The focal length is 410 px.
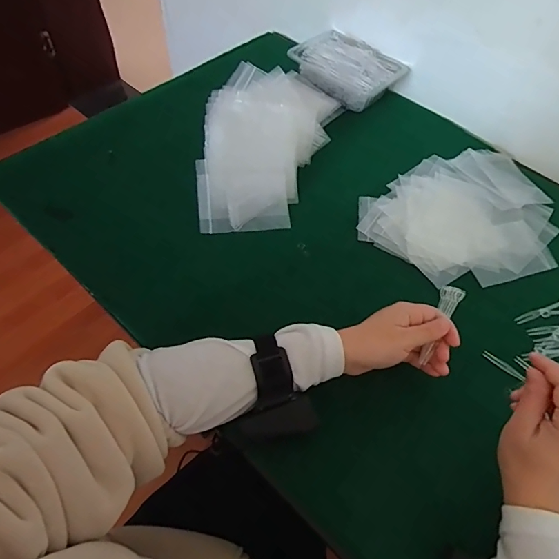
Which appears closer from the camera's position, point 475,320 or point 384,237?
point 475,320

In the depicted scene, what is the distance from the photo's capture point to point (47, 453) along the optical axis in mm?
281

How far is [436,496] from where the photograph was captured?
46.1cm

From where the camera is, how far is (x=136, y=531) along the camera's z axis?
0.455m

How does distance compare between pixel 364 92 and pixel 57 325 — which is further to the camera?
pixel 57 325

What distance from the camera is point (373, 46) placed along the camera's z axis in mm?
744

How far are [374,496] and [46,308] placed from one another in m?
1.202

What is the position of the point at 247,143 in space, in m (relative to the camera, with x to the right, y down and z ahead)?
(-0.045, -0.191, 0.573)

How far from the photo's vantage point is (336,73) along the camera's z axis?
67.9 centimetres

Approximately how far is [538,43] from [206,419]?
2.462ft

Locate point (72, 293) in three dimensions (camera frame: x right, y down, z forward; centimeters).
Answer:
(-67.0, 4.6, 132.2)

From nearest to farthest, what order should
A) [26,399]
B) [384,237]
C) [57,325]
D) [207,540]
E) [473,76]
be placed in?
[26,399], [207,540], [384,237], [473,76], [57,325]

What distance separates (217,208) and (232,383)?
0.257 metres

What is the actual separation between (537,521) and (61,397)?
38.3cm

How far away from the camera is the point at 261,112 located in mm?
590

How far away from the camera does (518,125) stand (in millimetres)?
680

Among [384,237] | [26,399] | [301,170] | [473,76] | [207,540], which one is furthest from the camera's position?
[473,76]

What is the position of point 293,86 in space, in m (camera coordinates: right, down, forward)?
(0.021, -0.292, 0.619)

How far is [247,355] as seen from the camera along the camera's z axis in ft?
1.264

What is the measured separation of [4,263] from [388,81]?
1409mm

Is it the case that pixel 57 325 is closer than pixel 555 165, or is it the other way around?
pixel 555 165

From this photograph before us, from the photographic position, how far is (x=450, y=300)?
1.344ft

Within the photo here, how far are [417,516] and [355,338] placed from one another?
22.7 cm
